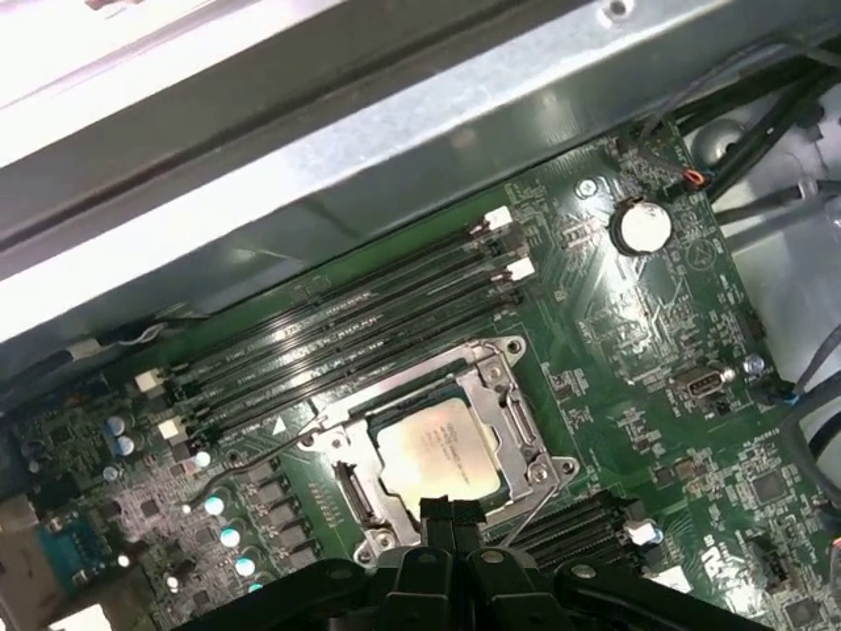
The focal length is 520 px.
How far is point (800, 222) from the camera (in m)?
0.228
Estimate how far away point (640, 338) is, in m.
0.218
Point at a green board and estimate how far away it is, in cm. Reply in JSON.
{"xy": [614, 325], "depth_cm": 21.8}
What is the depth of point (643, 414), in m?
0.220
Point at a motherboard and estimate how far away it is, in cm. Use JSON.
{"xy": [547, 347], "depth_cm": 21.8}
